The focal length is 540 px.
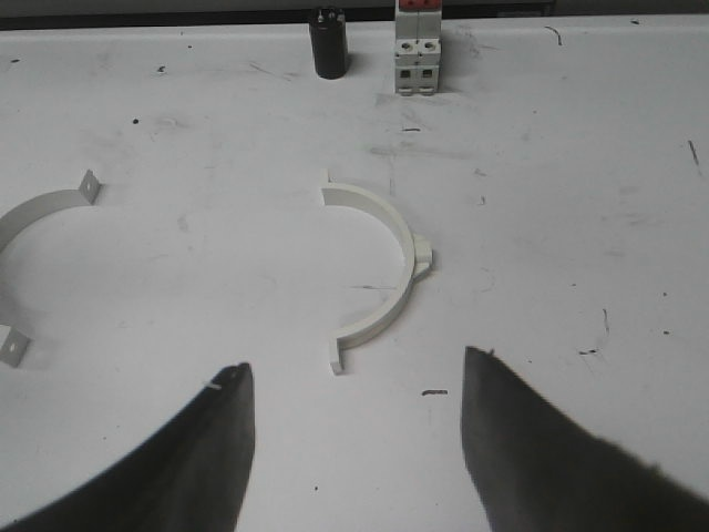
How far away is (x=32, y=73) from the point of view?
20.28 inches

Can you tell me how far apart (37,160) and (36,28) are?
0.184 m

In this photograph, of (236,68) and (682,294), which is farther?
(236,68)

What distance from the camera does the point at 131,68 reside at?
1.665 ft

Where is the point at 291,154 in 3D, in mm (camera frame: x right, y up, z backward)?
(-47, 79, -438)

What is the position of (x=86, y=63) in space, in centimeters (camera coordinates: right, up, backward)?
(-24.8, 17.7, -51.6)

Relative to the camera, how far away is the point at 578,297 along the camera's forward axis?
35.6cm

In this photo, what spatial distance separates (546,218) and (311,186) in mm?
174

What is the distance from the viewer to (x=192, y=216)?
1.359 ft

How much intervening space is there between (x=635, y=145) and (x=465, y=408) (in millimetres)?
374

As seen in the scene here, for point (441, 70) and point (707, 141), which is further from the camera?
point (441, 70)

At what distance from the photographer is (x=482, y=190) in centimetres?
40.5

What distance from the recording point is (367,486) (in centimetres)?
30.8

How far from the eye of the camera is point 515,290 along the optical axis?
362 mm

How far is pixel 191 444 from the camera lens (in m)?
0.082

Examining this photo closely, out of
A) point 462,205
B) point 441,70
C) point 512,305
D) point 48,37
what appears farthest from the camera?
point 48,37

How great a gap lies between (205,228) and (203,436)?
1.109 ft

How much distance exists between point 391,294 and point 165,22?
14.56 inches

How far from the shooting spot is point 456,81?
464mm

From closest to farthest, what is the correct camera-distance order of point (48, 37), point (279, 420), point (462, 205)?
point (279, 420), point (462, 205), point (48, 37)

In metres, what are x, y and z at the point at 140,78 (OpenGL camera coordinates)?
(-0.192, 0.159, -0.500)

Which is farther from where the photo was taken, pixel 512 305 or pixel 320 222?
pixel 320 222

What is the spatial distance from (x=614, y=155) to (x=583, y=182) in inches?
1.42
